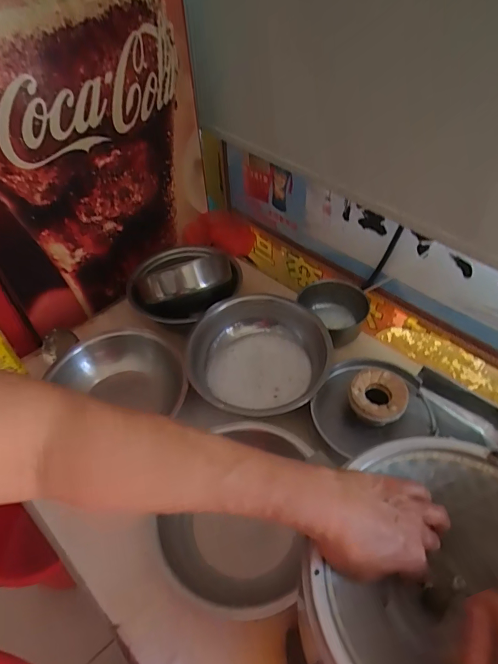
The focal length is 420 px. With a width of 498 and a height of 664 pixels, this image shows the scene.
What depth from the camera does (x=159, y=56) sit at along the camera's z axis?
0.98 m

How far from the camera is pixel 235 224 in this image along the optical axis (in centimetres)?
126.2

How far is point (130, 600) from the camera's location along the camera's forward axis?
2.196 feet

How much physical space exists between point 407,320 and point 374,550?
0.80m

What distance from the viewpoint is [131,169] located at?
1.04 metres

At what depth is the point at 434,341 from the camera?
1.00 meters

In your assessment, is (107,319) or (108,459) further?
(107,319)

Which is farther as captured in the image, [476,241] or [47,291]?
[47,291]

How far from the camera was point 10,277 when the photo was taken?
1.01 m

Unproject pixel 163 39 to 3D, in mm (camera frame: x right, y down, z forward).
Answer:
(-198, -675, 965)

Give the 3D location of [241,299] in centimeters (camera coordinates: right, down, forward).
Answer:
(-1.9, -8.0, 101.7)

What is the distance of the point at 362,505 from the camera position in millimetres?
326

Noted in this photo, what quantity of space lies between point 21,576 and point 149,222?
90.8cm

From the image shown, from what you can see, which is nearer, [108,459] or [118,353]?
[108,459]

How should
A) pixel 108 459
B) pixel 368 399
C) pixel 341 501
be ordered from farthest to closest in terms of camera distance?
pixel 368 399
pixel 341 501
pixel 108 459

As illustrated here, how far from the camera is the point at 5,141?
84.2 cm

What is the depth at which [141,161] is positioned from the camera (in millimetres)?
1054

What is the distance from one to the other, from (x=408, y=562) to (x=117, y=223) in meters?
0.99

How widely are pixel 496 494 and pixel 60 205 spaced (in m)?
0.96

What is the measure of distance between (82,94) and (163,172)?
0.929 feet

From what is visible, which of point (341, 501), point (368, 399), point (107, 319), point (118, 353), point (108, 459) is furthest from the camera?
point (107, 319)

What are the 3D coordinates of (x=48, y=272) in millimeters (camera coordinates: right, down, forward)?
(-494, -147, 1028)

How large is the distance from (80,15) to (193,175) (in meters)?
0.42
